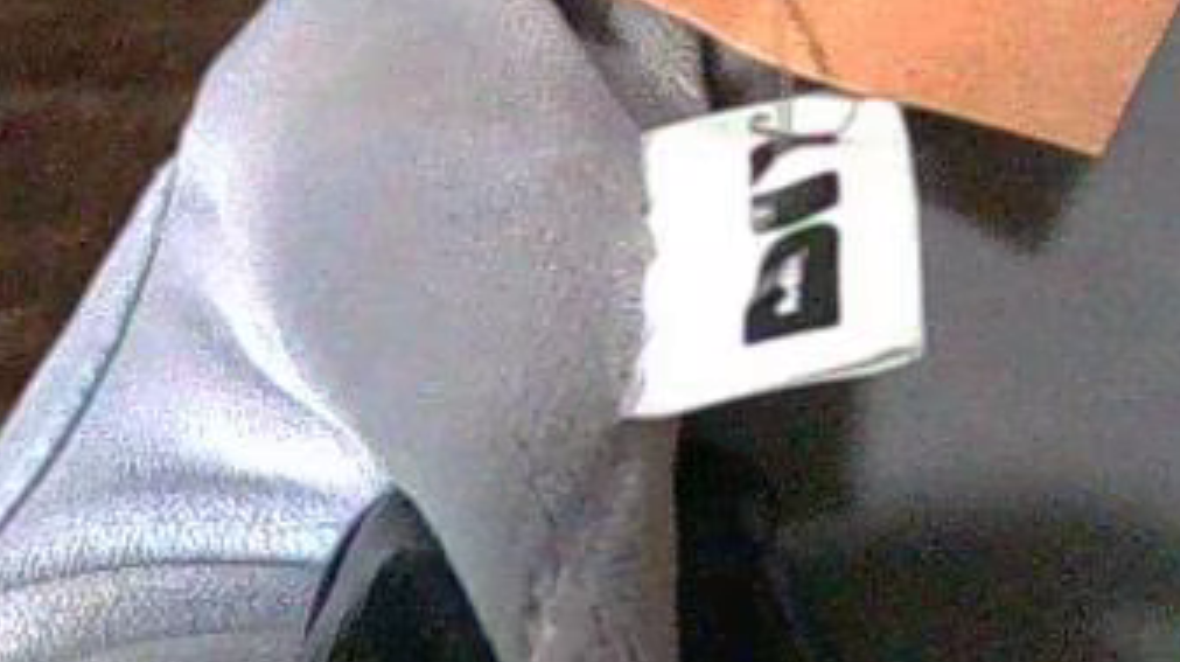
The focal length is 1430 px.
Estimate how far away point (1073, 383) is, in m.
0.10
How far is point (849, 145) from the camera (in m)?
0.09
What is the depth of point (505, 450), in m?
0.08
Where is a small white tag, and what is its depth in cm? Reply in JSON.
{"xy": [786, 232], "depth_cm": 8.2}
